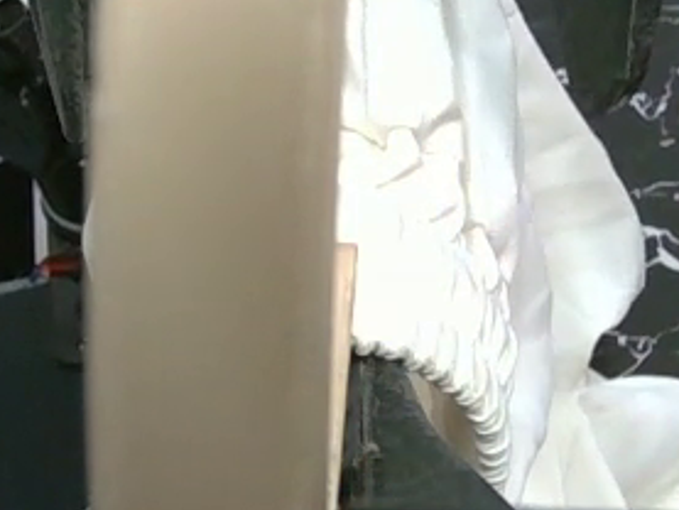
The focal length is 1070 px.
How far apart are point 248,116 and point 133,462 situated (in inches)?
0.55

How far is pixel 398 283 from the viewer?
0.447 ft

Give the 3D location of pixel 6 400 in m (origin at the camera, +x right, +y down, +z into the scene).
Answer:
(-0.154, 0.067, 0.499)

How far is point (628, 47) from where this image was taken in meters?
0.157

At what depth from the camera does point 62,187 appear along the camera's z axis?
0.500 m

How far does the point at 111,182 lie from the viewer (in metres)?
0.041

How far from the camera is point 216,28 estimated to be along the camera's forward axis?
0.134 feet

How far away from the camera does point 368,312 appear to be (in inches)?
5.16

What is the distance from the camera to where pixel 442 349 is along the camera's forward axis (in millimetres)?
136

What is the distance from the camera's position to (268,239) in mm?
41

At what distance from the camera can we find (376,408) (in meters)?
0.111

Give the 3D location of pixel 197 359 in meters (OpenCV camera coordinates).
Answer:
(-0.005, 0.004, 0.041)

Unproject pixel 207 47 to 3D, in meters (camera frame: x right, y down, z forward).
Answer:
(-0.005, -0.008, 0.041)

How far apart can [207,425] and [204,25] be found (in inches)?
0.60

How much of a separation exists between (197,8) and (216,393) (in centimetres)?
1.5
